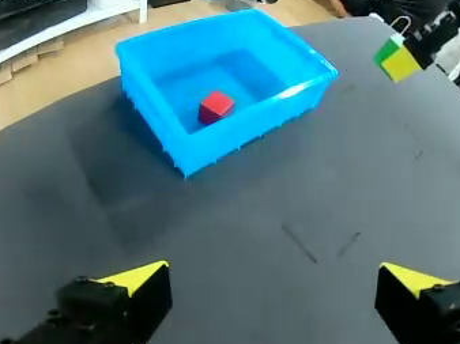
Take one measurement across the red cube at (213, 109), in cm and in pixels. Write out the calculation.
True size ≈ 4.2 cm
Endpoints: (201, 122), (227, 96)
Size in pixels = √((227 − 201)² + (122 − 96)²) = 37 px
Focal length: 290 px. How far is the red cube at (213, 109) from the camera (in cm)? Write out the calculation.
Depth = focal length × true size / size in pixels = 290 × 4.2 / 37 = 32.9 cm
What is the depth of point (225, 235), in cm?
26.5
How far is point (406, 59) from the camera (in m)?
0.203
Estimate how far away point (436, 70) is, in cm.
66.6
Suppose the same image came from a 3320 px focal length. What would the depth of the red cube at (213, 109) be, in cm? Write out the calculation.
Depth = focal length × true size / size in pixels = 3320 × 4.2 / 37 = 376.9 cm
